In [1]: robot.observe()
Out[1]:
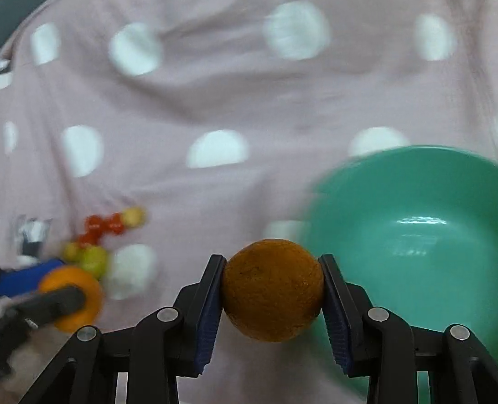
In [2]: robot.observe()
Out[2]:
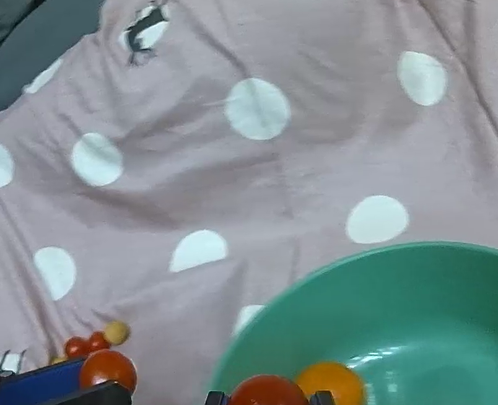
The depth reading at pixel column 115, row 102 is 43 centimetres.
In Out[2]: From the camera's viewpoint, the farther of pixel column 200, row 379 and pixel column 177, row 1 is pixel column 177, row 1.
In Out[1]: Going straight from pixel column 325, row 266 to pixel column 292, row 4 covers 29 centimetres.
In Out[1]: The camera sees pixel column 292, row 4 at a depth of 25 centimetres.
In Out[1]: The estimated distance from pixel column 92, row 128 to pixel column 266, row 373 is 36 centimetres.
